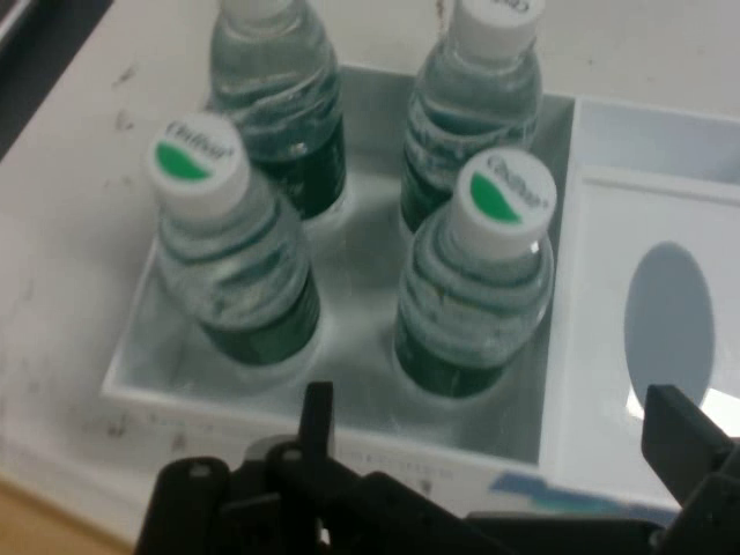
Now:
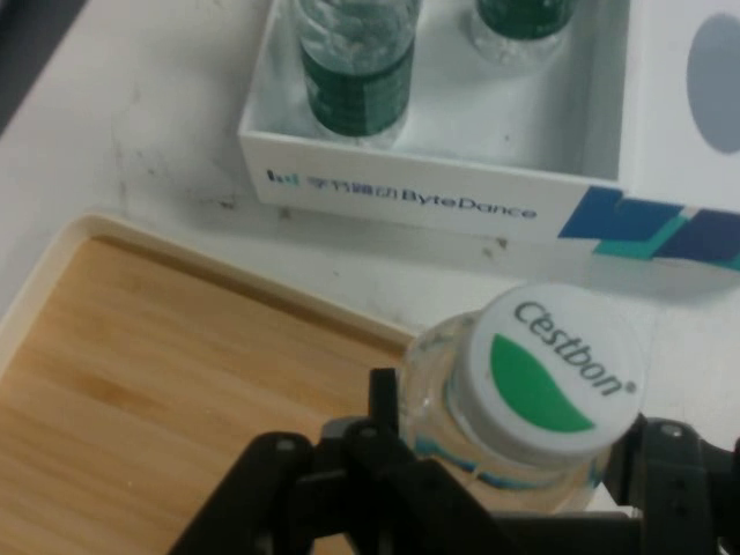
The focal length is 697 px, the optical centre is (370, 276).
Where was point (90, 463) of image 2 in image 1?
out of view
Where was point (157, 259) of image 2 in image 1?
[28, 499]
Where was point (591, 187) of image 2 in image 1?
[506, 474]
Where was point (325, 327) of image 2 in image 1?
out of view
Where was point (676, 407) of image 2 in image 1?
out of view
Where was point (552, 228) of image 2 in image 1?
[475, 483]
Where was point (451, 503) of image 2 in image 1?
on the gripper
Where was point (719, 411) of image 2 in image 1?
out of view
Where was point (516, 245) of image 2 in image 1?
[439, 488]
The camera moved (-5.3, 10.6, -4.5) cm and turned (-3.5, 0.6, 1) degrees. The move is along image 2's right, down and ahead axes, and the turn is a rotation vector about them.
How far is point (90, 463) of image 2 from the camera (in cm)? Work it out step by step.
In image 1: out of view, so can't triangulate
Depth by eye: about 37.6 cm
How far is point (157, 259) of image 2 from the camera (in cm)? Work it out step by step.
In image 1: (28, 499)
Lens distortion: small
Corrected for the turn = (28, 499) rotated by (3.5, -0.6, -1) degrees = (29, 460)
Shift in y = 460 - 259 = 201 px
Pixels from centre = 460 - 276 = 184 px
Depth = (focal length * move down - pixels from centre * move ahead) / shift = (697 * 10.6 - 184 * (-4.5)) / 201 = (7388.2 - (-828)) / 201 = 8216.2 / 201 = 40.9 cm
